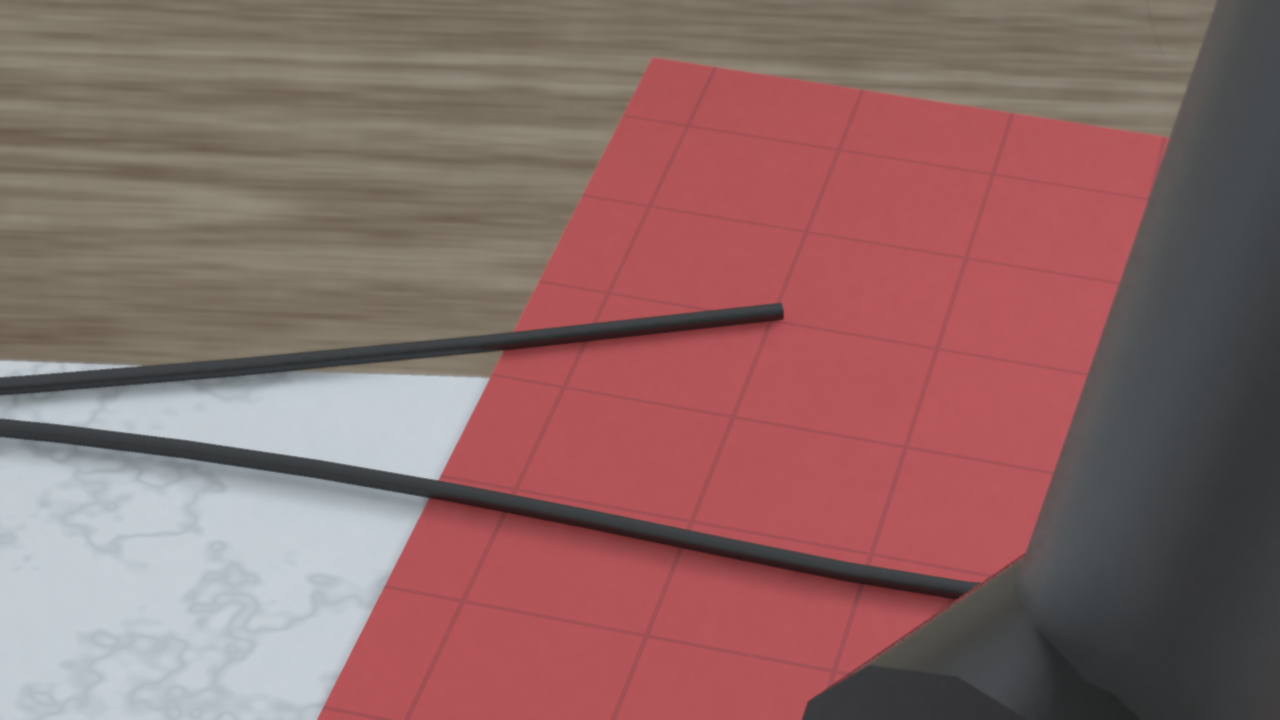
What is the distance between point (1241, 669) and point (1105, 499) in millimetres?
19

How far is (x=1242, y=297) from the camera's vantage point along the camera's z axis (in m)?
0.27

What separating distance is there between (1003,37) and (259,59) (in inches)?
8.51

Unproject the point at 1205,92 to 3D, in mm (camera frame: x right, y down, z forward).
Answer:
(47, -22, 274)

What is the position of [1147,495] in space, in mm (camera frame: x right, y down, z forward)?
(45, 12, 291)

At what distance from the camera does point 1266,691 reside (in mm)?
296

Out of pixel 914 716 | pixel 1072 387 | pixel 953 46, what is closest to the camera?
pixel 914 716

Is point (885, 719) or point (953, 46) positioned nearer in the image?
point (885, 719)

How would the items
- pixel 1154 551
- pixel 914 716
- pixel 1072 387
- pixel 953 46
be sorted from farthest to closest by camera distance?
pixel 953 46
pixel 1072 387
pixel 914 716
pixel 1154 551

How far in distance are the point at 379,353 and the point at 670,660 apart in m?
0.09

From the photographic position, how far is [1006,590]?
0.32 metres

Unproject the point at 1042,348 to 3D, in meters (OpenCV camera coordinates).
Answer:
(0.072, -0.002, 0.592)

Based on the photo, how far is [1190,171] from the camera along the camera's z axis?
0.905ft

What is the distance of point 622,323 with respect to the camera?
0.59 metres

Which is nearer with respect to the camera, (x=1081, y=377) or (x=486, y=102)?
(x=1081, y=377)

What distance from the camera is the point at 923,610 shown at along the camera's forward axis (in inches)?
20.91

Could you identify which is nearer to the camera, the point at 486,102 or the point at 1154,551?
the point at 1154,551

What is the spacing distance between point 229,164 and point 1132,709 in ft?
2.31

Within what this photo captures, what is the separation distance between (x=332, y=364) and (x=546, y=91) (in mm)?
397

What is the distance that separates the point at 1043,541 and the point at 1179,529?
25mm

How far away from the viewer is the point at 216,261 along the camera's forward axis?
1.00 meters

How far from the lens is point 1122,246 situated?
0.62m

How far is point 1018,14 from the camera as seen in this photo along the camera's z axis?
949 mm
